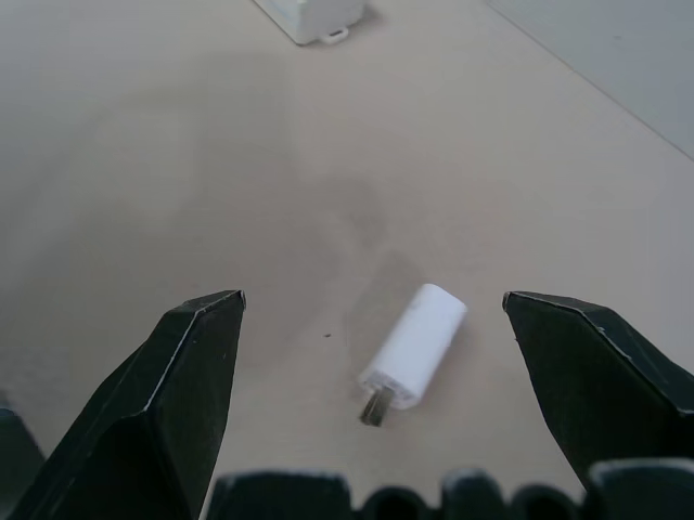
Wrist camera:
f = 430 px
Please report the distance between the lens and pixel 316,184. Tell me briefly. Somewhere near 23.5 centimetres.
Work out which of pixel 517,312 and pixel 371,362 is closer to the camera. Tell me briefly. Pixel 517,312 is the nearer one.
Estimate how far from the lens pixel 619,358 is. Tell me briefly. It's about 6.5 centimetres away.
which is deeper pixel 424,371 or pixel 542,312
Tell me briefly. Pixel 424,371, I'd say.
